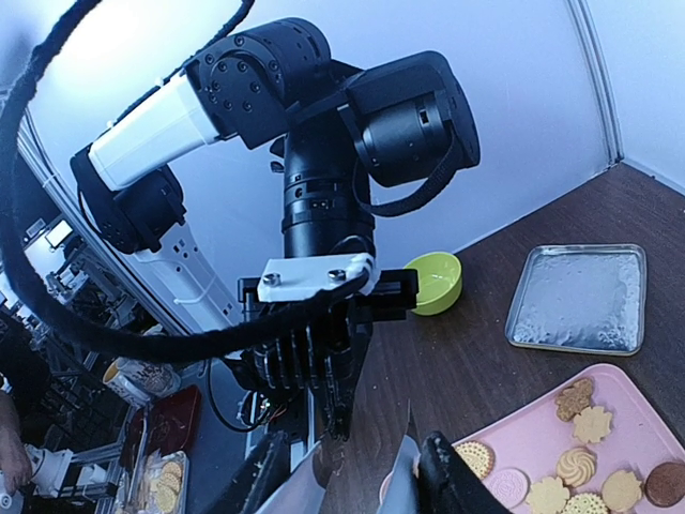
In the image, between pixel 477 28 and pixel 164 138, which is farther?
pixel 477 28

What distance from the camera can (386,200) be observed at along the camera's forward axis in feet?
2.02

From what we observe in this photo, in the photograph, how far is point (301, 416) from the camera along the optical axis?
51.1 centimetres

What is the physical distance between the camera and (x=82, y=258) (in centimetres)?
105.9

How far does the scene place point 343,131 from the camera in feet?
0.70

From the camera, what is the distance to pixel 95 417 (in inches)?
91.22

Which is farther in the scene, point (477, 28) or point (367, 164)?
point (477, 28)

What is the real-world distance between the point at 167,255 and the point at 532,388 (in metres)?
0.45

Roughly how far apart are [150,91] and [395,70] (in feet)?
0.64

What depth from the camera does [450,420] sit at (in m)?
0.40

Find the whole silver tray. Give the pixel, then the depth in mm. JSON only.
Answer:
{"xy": [583, 296], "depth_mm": 418}

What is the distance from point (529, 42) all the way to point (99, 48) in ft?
2.43

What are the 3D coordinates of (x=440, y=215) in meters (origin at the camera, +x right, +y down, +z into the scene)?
(0.171, -0.071, 0.655)

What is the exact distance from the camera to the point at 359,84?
179 mm

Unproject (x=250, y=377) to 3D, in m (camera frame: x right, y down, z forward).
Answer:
(-0.133, 0.170, 0.472)

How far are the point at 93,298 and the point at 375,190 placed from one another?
3.93m

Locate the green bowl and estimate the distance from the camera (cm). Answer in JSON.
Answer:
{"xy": [434, 281], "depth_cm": 58.5}

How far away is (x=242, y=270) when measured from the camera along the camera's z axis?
681 millimetres

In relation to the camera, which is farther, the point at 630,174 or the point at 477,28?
the point at 630,174
